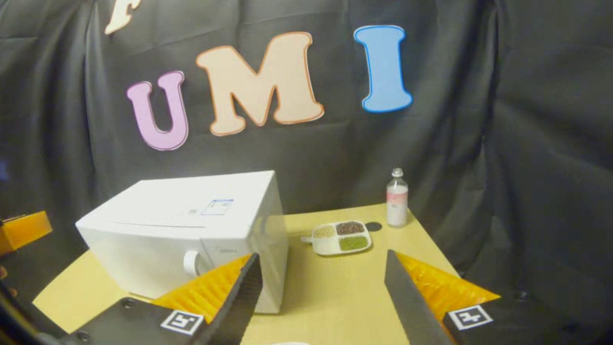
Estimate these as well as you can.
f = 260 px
> Who's closer to the camera, the surface at <208, 126> or the surface at <208, 234>?
surface at <208, 234>
> Who's closer to the camera, the surface at <148, 145> or the food tray near <342, 238>?
food tray near <342, 238>
> Who's closer to the camera, the surface at <290, 264> or the surface at <453, 249>?
surface at <290, 264>
> Who's closer to the camera, the surface at <252, 85> or the surface at <278, 272>?
surface at <278, 272>
